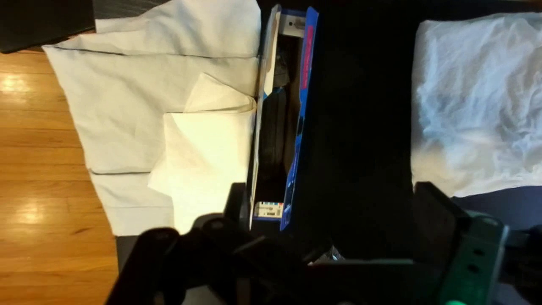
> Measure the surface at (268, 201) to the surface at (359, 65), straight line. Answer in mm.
247 millimeters
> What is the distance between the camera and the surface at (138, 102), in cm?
37.9 centimeters
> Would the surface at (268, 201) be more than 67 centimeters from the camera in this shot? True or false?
False
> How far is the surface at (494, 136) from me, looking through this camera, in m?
0.462 meters
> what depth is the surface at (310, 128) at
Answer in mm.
443 millimeters
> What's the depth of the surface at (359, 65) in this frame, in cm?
42.6 centimeters
